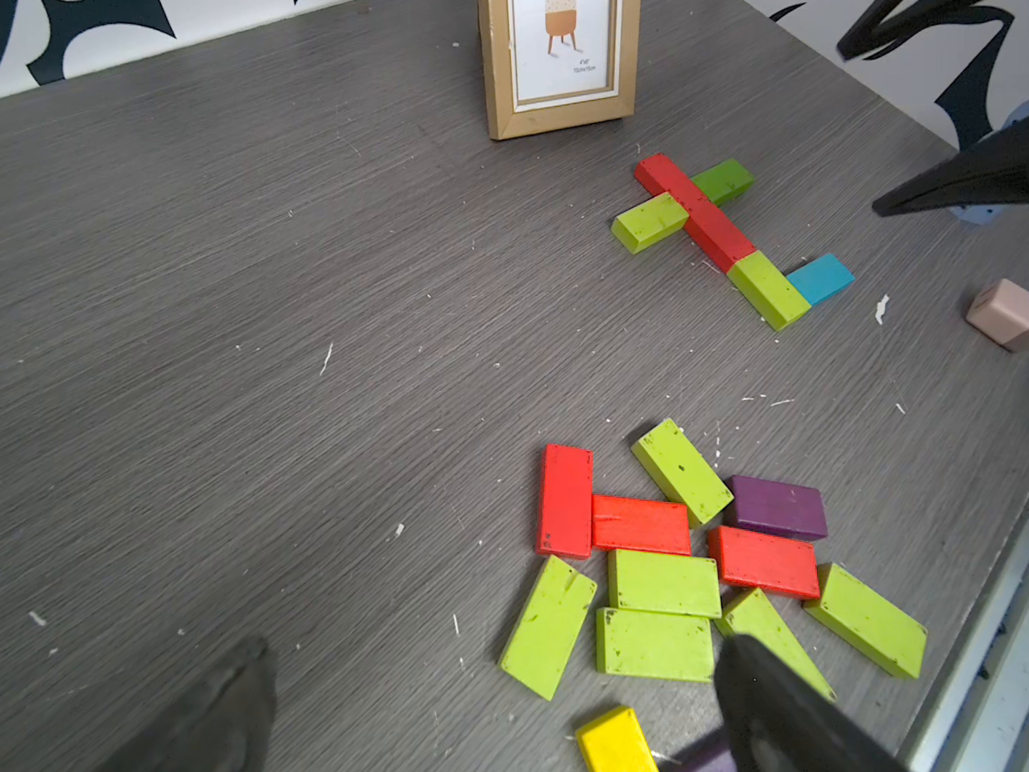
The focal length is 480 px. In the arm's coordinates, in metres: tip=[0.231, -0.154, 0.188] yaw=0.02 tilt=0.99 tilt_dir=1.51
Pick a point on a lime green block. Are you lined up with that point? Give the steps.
Lime green block: at (851, 606)
Going straight down, the gripper lands at: (451, 676)
Gap right in the picture ≈ 0.225 m
Gap up in the picture ≈ 0.032 m
Picture right, in the arm's axes = (cos(yaw), sin(yaw)) = (cos(0.02), sin(0.02)) = (1.000, 0.020)
Picture up, in the arm's axes = (-sin(yaw), cos(yaw)) = (-0.020, 1.000)
Move = gap right × picture right + gap up × picture up = 0.225 × (1.000, 0.020) + 0.032 × (-0.020, 1.000) = (0.224, 0.037) m
Goal = tip + move = (0.231, -0.154) + (0.224, 0.037) = (0.455, -0.117) m
Distance to move = √(0.224² + 0.037²) = 0.227 m
Lined up (within 0.02 m)? 0.227 ≥ 0.02, so no
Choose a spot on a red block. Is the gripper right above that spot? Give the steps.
Red block: at (564, 517)
Going straight down, the gripper lands at: (451, 676)
Gap right in the picture ≈ 0.062 m
Gap up in the picture ≈ 0.075 m
Picture right, in the arm's axes = (cos(yaw), sin(yaw)) = (cos(0.02), sin(0.02)) = (1.000, 0.020)
Picture up, in the arm's axes = (-sin(yaw), cos(yaw)) = (-0.020, 1.000)
Move = gap right × picture right + gap up × picture up = 0.062 × (1.000, 0.020) + 0.075 × (-0.020, 1.000) = (0.060, 0.076) m
Goal = tip + move = (0.231, -0.154) + (0.060, 0.076) = (0.291, -0.078) m
Distance to move = √(0.060² + 0.076²) = 0.097 m
Lined up (within 0.02 m)? 0.097 ≥ 0.02, so no
